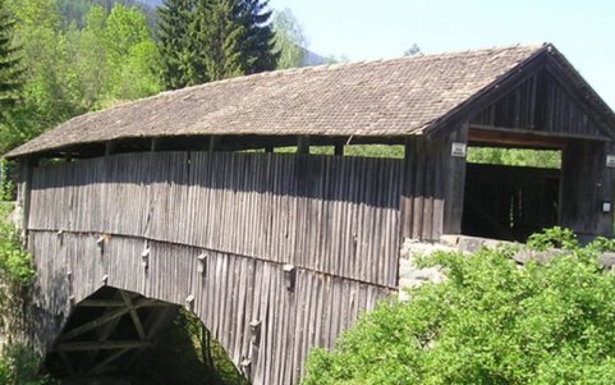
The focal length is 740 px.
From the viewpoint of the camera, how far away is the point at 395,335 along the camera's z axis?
7207mm

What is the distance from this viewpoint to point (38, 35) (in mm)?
36484

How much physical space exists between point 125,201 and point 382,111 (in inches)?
280

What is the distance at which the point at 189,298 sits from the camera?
1244 centimetres

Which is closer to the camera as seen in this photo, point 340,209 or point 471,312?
point 471,312

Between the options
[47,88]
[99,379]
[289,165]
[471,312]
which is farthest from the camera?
[47,88]

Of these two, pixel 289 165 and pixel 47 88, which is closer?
pixel 289 165

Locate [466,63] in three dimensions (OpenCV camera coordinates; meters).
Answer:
(2.00, -1.63, 9.47)

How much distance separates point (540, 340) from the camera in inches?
236

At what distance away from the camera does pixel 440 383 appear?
613 centimetres

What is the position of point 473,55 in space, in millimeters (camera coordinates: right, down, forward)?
(2127, -1750, 9610)

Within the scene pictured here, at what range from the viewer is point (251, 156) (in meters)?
11.3

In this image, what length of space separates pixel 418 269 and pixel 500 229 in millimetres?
4080

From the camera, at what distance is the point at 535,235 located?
7.17 meters

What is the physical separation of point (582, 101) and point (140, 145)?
32.0ft

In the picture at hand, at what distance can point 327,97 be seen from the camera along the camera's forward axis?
33.9 ft

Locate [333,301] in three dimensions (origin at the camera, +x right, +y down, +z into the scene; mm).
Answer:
(327, 1391, 9505)

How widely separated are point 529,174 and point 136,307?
10.1 metres

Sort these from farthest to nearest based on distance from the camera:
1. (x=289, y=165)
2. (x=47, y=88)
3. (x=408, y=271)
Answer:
(x=47, y=88) > (x=289, y=165) > (x=408, y=271)

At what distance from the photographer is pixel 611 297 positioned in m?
6.21

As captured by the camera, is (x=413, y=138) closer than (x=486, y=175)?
Yes

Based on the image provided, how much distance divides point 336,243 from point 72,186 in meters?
8.89

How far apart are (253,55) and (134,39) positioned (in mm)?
22046
